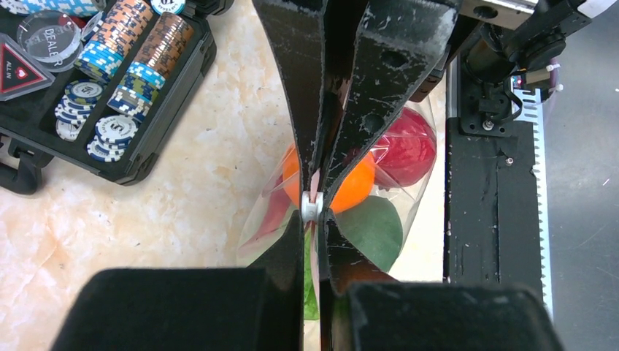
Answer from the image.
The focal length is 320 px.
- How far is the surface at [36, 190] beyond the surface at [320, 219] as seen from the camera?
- around 0.223 meters
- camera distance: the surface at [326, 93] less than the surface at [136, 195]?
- yep
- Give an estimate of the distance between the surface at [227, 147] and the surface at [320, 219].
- around 0.286 meters
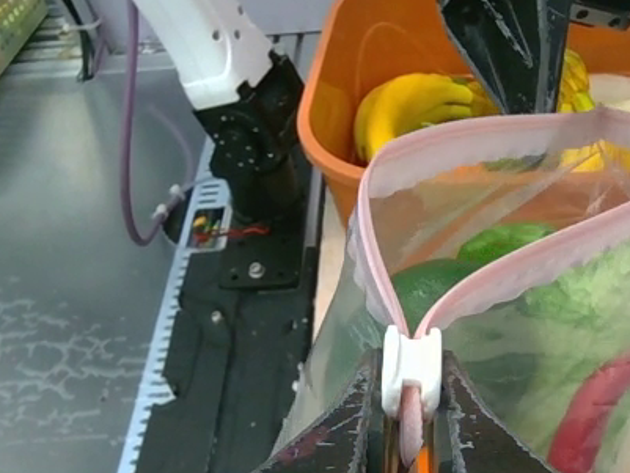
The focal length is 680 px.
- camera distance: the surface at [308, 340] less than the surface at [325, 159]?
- nope
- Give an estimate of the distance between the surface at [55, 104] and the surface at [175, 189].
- around 0.244 meters
